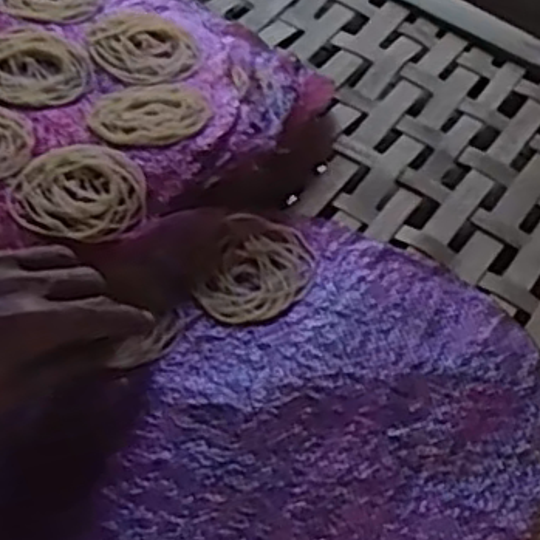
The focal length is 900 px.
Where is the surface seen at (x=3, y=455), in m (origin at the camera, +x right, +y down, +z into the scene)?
(-0.135, 0.096, 0.485)

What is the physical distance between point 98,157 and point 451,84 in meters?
0.273

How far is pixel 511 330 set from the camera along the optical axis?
21.21 inches

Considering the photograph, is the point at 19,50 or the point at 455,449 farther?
the point at 19,50

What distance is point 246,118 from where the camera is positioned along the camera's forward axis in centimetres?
58.1

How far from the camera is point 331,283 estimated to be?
55.9 cm

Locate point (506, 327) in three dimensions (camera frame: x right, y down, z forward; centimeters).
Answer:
(14.6, 3.5, 53.9)

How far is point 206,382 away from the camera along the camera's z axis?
51.5 centimetres

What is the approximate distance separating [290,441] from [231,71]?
10.35 inches

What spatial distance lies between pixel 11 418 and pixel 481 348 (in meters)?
0.266

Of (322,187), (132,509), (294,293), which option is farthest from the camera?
(322,187)

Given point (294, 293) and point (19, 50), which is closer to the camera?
point (294, 293)

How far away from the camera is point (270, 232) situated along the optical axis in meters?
0.569

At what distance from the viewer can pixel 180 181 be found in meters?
0.550

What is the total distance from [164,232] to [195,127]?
7.7cm

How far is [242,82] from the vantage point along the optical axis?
1.991 feet

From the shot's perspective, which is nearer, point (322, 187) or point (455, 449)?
point (455, 449)

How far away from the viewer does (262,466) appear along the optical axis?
487mm

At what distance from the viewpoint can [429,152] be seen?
624mm

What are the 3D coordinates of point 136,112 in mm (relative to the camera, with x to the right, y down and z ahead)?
(-81, -98, 575)

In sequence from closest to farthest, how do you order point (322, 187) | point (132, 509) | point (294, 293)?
point (132, 509), point (294, 293), point (322, 187)

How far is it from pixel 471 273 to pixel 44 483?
27.8 cm

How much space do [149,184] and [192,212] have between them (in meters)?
0.030
